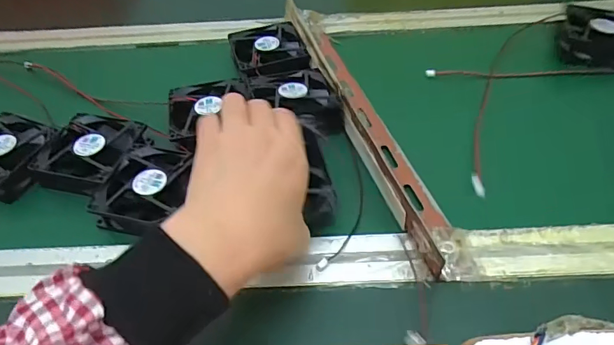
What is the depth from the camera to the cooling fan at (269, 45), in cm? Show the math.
Edge pixels: (232, 58), (304, 43)
Actual size across the line of sight ≈ 8.4 cm
Size in pixels = √((304 - 232)² + (58 - 43)²) = 74 px
Focal length ≈ 460 px
Depth = focal length × actual size / size in pixels = 460 × 8.4 / 74 = 52.2 cm
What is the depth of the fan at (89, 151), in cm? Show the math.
Edge pixels: (48, 188), (131, 120)
Actual size across the line of sight ≈ 10.1 cm
Size in pixels = √((131 - 48)² + (188 - 120)²) = 107 px
Depth = focal length × actual size / size in pixels = 460 × 10.1 / 107 = 43.4 cm
